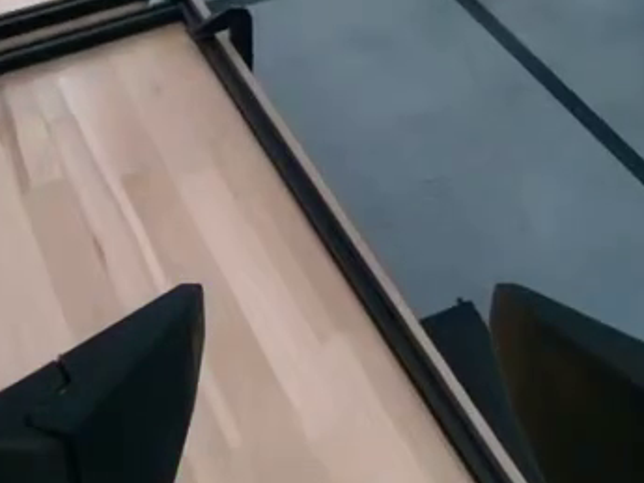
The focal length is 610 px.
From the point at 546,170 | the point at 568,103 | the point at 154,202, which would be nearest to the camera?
the point at 154,202

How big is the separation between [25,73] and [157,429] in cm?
68.6

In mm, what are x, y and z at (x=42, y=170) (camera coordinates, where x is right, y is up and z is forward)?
(-282, 72, 596)

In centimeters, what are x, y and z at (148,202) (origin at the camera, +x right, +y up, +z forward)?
(-17.2, 3.9, 59.2)

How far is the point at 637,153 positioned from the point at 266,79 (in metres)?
1.14

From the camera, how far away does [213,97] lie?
2.181 ft

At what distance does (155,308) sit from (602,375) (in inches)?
2.48

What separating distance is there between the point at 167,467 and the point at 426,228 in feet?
5.12

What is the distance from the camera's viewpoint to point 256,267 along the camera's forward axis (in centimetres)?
56.9

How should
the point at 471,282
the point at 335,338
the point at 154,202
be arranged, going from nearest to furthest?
the point at 335,338 < the point at 154,202 < the point at 471,282

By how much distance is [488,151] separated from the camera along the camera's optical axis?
1779mm

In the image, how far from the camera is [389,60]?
6.319 ft

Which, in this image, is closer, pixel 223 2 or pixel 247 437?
pixel 247 437

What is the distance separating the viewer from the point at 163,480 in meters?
0.09

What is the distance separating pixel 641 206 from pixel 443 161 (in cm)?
57.0

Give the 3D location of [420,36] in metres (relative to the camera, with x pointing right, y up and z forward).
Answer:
(0.330, 0.689, 2.004)

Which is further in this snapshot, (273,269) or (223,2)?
(223,2)

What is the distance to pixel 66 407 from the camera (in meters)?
0.06

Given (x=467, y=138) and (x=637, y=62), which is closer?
(x=467, y=138)

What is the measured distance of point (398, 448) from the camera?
19.82 inches

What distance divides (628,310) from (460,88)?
0.81 meters

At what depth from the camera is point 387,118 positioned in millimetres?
1805

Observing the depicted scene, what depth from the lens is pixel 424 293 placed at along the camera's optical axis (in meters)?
1.52
